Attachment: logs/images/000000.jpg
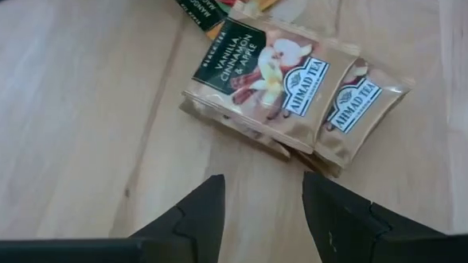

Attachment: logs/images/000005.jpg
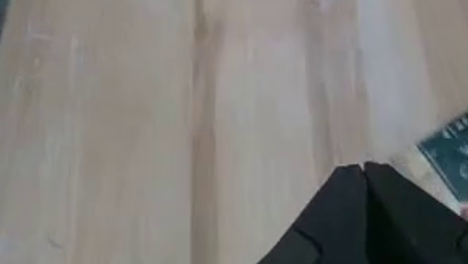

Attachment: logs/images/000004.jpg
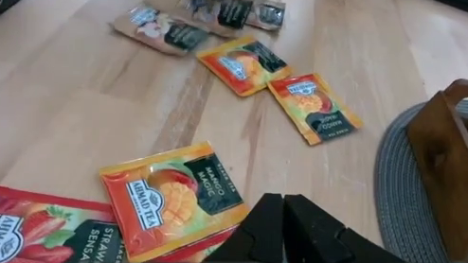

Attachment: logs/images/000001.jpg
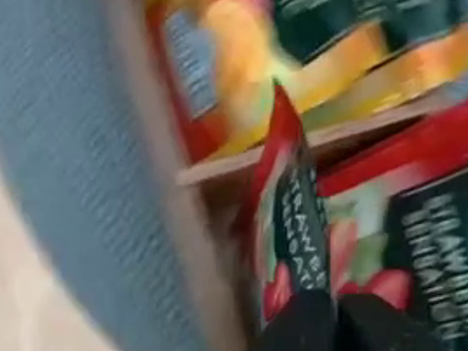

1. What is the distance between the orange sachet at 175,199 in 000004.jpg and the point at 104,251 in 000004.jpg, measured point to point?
4.7 cm
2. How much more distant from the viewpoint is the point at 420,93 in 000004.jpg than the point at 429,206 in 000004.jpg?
10.6 cm
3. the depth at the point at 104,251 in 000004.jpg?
16.2 cm
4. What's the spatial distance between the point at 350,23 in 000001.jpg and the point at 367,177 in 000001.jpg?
3.8 cm
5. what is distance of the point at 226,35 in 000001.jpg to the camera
15.7 cm
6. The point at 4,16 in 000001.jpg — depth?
20.3 cm
